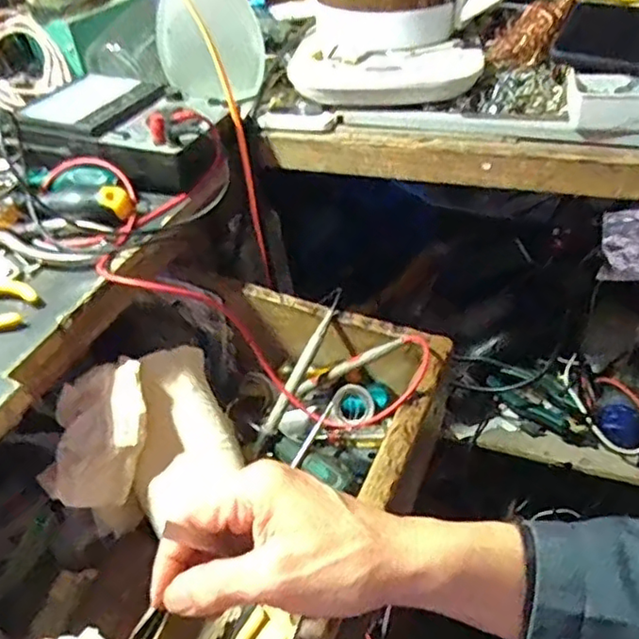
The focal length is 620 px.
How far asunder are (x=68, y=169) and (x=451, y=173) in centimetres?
30.9

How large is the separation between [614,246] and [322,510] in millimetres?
578

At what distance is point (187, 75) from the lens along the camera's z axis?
1.856 feet

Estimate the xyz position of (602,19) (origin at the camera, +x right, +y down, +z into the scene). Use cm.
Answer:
(23.1, -24.5, 51.2)

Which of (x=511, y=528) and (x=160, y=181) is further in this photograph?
(x=160, y=181)

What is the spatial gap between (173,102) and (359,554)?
41.7 cm

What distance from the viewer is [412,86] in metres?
0.520

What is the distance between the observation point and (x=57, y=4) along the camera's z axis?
0.605 m

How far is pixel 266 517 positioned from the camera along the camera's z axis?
31.3 cm

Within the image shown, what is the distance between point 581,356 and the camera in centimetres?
77.6

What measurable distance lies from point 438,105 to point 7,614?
50.7 centimetres

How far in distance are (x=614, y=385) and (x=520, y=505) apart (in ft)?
0.818

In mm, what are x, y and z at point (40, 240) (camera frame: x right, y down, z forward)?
(-207, -58, 457)

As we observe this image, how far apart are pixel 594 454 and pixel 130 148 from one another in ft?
1.943

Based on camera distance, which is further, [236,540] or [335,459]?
[335,459]

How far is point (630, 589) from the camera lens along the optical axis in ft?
1.013

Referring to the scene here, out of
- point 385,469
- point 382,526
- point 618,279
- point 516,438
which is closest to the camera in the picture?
point 382,526

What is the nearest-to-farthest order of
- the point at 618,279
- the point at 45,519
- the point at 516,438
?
1. the point at 45,519
2. the point at 618,279
3. the point at 516,438

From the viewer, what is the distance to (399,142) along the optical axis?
516mm

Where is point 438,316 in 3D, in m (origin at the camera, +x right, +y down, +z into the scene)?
(0.163, -0.004, 0.852)

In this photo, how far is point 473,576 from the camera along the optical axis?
1.025 feet

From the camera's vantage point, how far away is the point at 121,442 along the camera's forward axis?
16.59 inches

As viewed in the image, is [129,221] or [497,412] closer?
[129,221]
